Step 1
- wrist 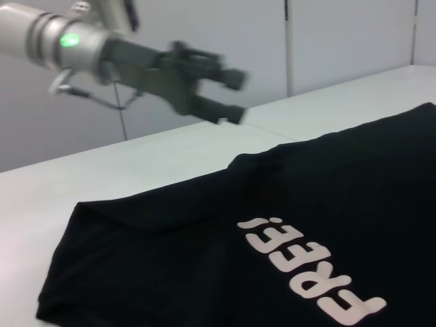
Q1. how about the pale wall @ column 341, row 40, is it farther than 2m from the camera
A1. no

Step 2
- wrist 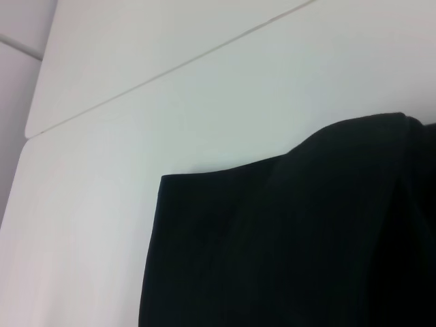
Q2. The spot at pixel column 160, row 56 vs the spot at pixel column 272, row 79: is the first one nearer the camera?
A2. no

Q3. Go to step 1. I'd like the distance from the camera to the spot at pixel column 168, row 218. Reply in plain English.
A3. The distance from the camera to the spot at pixel column 168, row 218 is 0.476m.

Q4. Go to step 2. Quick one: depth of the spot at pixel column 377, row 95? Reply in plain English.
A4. The spot at pixel column 377, row 95 sits 0.285m from the camera.

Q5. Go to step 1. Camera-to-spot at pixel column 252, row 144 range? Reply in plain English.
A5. The distance between the lens and the spot at pixel column 252, row 144 is 0.708m.

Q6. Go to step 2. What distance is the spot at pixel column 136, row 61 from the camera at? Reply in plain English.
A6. The estimated depth of the spot at pixel column 136, row 61 from the camera is 0.562m.

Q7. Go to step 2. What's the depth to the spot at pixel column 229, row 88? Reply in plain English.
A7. The distance between the lens and the spot at pixel column 229, row 88 is 0.402m.

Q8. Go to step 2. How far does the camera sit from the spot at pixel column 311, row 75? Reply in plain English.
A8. The spot at pixel column 311, row 75 appears at a camera distance of 0.333m.

